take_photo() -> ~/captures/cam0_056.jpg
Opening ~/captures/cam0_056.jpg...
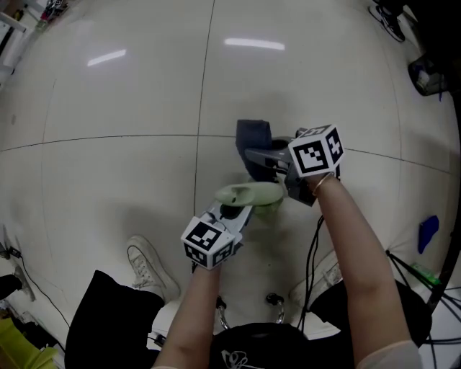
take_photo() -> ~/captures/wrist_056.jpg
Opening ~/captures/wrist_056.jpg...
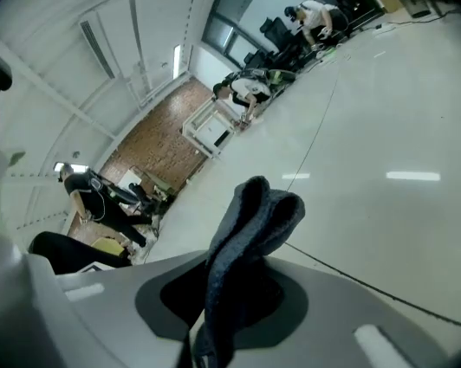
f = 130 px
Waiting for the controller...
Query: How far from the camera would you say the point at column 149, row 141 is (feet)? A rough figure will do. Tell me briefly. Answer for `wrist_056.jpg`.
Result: Roughly 12 feet from the viewpoint.
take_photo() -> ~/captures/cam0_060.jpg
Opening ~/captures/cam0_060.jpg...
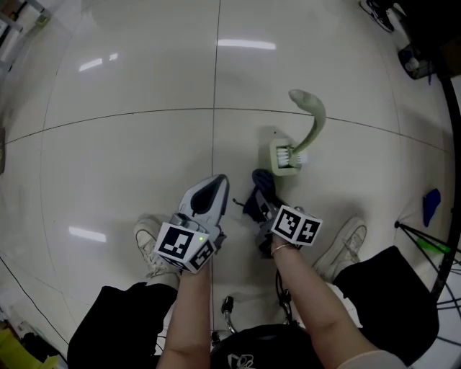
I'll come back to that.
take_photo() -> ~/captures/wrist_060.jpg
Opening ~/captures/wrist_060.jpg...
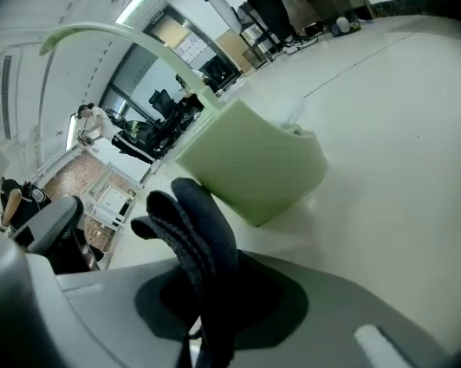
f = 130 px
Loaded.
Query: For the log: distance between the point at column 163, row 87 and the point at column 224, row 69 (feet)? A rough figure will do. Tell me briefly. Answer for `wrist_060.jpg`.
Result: My estimate is 5 feet.
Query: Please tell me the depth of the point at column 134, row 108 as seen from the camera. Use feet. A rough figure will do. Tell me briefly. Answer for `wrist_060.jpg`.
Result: About 9 feet.
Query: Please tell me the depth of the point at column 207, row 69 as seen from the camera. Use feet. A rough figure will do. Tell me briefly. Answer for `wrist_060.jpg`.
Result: Looks like 8 feet.
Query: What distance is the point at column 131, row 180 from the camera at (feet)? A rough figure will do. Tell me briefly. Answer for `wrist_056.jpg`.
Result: I'd estimate 11 feet.
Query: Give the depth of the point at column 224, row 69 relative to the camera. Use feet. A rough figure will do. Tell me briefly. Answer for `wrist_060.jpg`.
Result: 8 feet from the camera.
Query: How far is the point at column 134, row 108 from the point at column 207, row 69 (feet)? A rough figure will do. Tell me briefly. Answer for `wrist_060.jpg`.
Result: Somewhere around 7 feet.
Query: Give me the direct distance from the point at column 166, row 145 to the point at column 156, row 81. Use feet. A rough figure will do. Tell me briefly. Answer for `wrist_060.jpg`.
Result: 6 feet or so.
